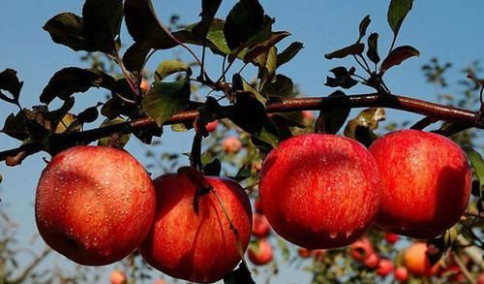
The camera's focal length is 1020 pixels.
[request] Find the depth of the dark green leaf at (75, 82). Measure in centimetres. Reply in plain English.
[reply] In this image, the depth of the dark green leaf at (75, 82) is roughly 73.7cm.
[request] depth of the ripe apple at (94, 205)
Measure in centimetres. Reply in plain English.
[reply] Judging by eye, the ripe apple at (94, 205) is 68.8cm from the camera.
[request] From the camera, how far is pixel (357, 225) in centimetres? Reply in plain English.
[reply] Pixel (357, 225) appears at a camera distance of 70.6cm.
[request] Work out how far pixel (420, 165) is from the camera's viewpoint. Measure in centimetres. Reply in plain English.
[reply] The camera is separated from pixel (420, 165) by 75.0cm.
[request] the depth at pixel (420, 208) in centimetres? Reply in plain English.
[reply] In this image, the depth of pixel (420, 208) is roughly 73.5cm.
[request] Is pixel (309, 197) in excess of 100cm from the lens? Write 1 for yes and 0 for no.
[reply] 0
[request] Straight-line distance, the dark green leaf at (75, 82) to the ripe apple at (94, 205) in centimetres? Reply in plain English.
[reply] The dark green leaf at (75, 82) and the ripe apple at (94, 205) are 10.0cm apart.
